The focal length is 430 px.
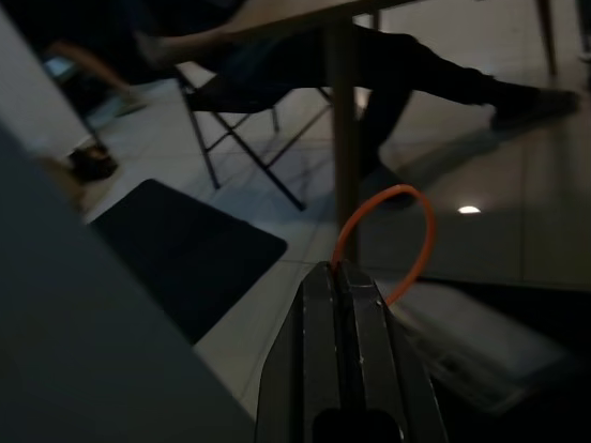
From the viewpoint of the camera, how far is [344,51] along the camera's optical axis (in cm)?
64.5

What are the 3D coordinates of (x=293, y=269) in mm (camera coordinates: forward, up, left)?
(1106, -122, 4)

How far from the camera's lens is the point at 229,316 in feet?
3.46

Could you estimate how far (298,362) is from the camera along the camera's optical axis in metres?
0.07

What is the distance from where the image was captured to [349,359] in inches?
3.00

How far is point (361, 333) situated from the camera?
0.08 meters

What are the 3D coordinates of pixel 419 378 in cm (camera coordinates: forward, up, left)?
(7.7, -2.8, -2.2)

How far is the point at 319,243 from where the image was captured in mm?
1142

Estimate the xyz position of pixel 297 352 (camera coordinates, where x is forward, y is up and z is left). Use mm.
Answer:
(77, -23, 0)

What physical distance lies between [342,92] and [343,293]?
2.096 ft

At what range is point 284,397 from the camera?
2.77 inches

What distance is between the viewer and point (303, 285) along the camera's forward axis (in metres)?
0.09

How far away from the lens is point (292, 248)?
115.9 cm
